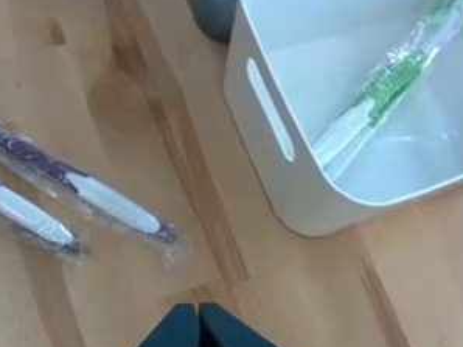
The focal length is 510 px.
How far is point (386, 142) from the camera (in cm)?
31.6
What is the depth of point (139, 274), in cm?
28.6
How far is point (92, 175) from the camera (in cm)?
29.8
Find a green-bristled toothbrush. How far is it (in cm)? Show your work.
Position in the image: (398, 73)
Edges: (387, 54), (418, 80)
Span in the image = √((418 − 387)² + (80 − 54)²) = 40 px
Physical span ≈ 2.5 cm
Distance = focal length × physical span ÷ span in the image = 510 × 2.5 ÷ 40 = 31.9 cm
